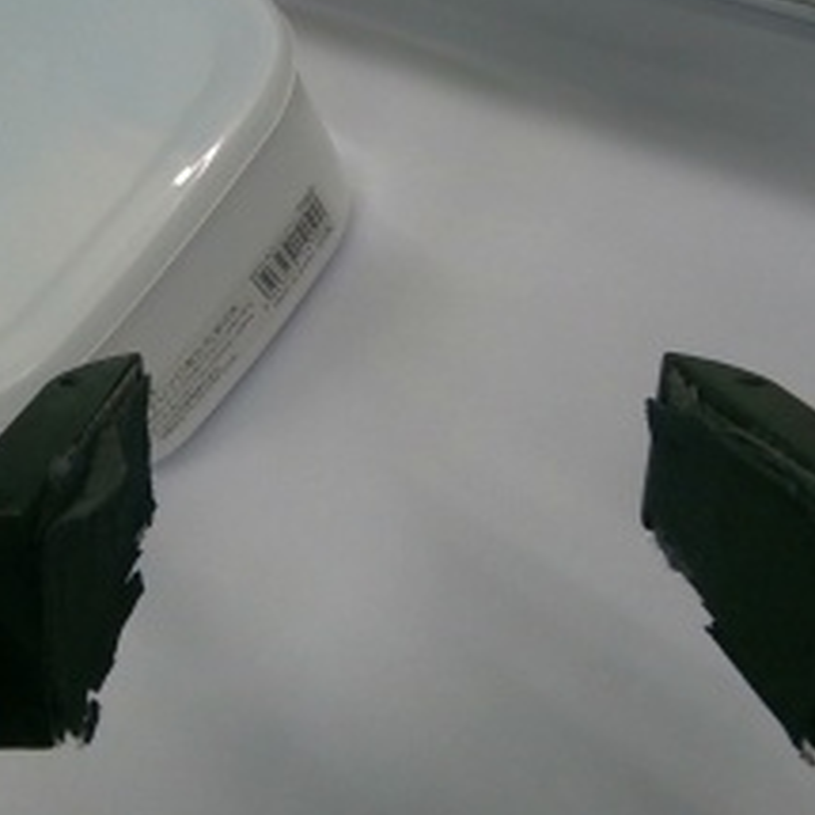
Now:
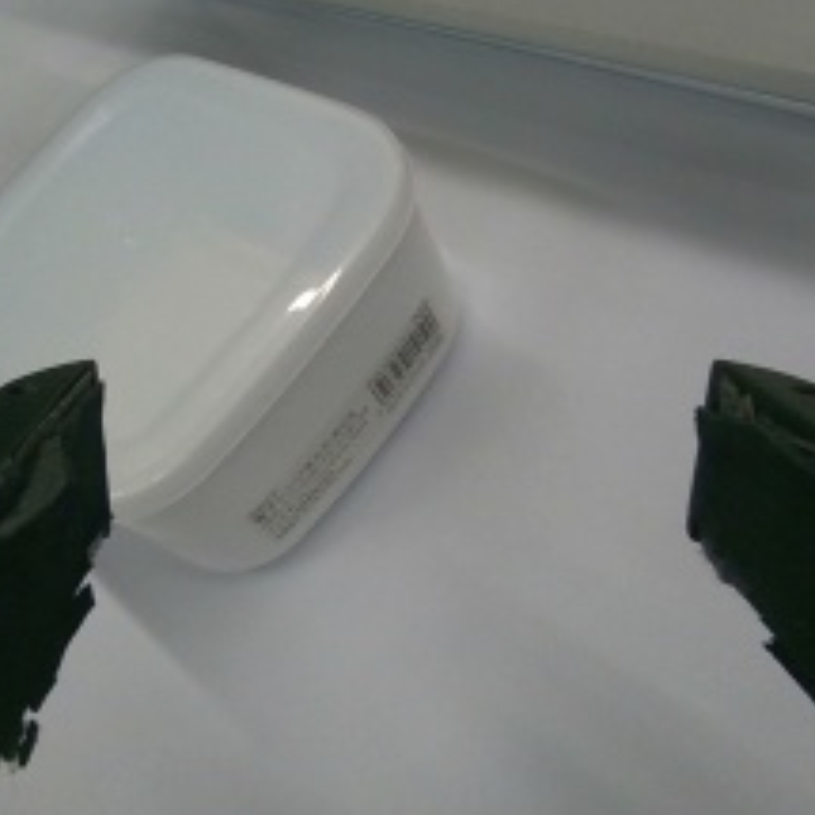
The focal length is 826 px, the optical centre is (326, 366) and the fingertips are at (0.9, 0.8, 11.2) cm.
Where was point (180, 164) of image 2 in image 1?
[43, 36]
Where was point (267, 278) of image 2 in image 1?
[137, 161]
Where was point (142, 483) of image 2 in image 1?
[11, 379]
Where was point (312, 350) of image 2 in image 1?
[186, 238]
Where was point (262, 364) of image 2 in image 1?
[133, 253]
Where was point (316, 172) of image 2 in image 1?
[190, 44]
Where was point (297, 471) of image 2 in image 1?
[178, 369]
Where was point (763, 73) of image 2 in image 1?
out of view
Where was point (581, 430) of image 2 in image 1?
[475, 325]
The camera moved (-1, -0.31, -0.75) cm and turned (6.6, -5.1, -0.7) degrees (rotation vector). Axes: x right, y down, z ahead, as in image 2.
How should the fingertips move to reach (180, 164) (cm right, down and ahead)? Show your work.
In image 1: (43, 36)
Lens distortion: small
With the camera's turn undone = (43, 36) rotated by (-6.6, 5.1, 0.7) degrees = (135, 146)
Disparity in x = 135 - 180 = -45 px
Pixels from centre = 135 - 326 = -191 px
Depth = (focal length × move right - pixels from centre × move ahead) / disparity = (826 × (-1) - (-191) × (-0.75)) / (-45) = (-826 - 143.25) / (-45) = -969.25 / (-45) = 21.5 cm
Right of the camera = (x - centre x) × depth / focal length = (180 - 326) × 21.5 / 826 = -3.8 cm
Down from the camera = (y - centre y) × depth / focal length = (164 - 366) × 21.5 / 826 = -5.3 cm
Offset = (right, down, depth) - fingertips = (-3.8, -5.3, 21.5) - (0.9, 0.8, 11.2) = (-4.7, -6.1, 10.3) cm
Between the fingers? no
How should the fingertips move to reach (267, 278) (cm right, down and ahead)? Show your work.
In image 1: (137, 161)
Lens distortion: small
With the camera's turn undone = (137, 161) rotated by (-6.6, 5.1, 0.7) degrees = (218, 260)
Disparity in x = 218 - 267 = -49 px
Pixels from centre = 218 - 326 = -108 px
Depth = (focal length × move right - pixels from centre × move ahead) / disparity = (826 × (-1) - (-108) × (-0.75)) / (-49) = (-826 - 81) / (-49) = -907 / (-49) = 18.5 cm
Right of the camera = (x - centre x) × depth / focal length = (267 - 326) × 18.5 / 826 = -1.3 cm
Down from the camera = (y - centre y) × depth / focal length = (278 - 366) × 18.5 / 826 = -2.0 cm
Offset = (right, down, depth) - fingertips = (-1.3, -2.0, 18.5) - (0.9, 0.8, 11.2) = (-2.2, -2.8, 7.3) cm
Between the fingers? no
